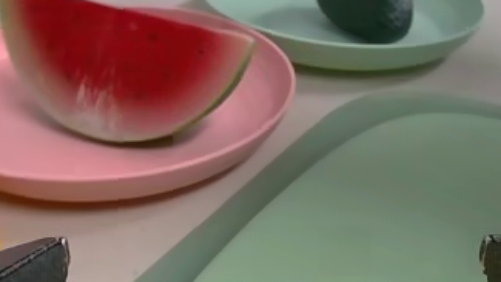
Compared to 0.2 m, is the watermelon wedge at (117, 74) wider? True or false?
false

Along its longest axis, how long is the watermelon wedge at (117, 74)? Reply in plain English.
From one end to the other, the watermelon wedge at (117, 74) is roughly 10.6 cm.

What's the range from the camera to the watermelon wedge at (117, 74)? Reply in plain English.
The watermelon wedge at (117, 74) is at a depth of 28.3 cm.

